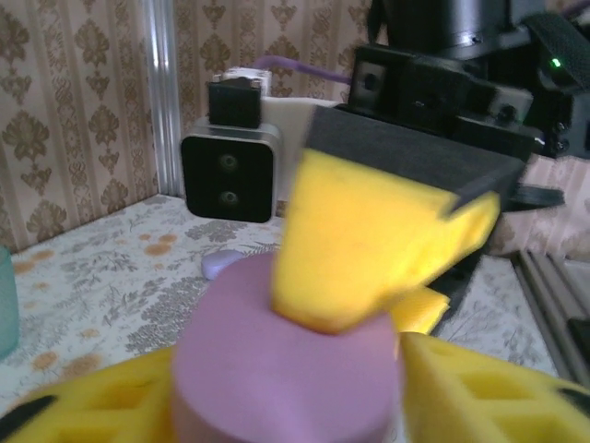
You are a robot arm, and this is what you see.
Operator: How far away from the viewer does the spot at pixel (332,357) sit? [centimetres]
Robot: Approximately 6.2 cm.
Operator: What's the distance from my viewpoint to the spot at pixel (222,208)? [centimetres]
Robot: I'd estimate 16.4 cm.
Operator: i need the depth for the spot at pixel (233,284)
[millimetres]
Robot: The camera is 76 mm from the spot at pixel (233,284).
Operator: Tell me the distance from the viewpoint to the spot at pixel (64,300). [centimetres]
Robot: Looks like 42.7 cm.
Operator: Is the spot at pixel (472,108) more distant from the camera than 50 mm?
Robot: Yes.
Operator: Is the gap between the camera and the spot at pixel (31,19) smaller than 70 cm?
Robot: Yes.
